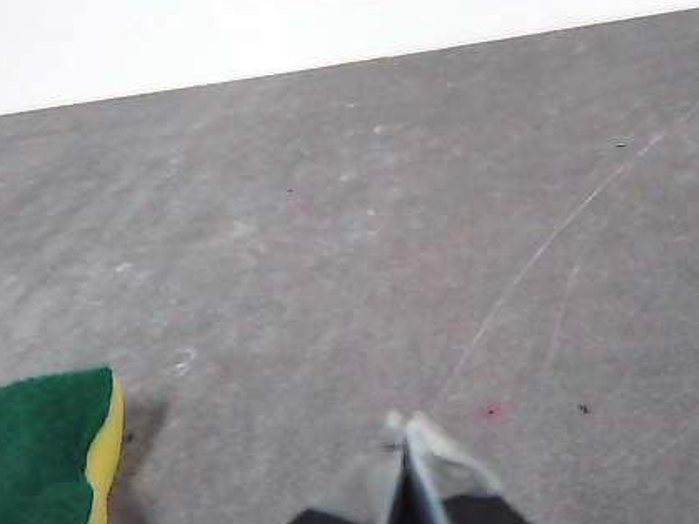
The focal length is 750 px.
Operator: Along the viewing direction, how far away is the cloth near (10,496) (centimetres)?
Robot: 27cm
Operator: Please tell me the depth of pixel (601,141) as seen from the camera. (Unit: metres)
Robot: 0.50m
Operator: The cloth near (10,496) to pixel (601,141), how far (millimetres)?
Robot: 405mm
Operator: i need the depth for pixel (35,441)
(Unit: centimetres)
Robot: 30cm
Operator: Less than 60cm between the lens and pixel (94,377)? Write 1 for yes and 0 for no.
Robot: 1
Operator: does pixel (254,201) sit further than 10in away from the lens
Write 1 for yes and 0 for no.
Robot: 1
